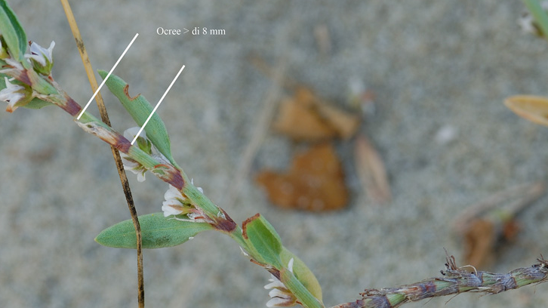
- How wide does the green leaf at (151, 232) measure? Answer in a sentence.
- It measures about 0.2 inches.
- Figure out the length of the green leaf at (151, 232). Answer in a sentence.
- I'd say 0.7 inches.
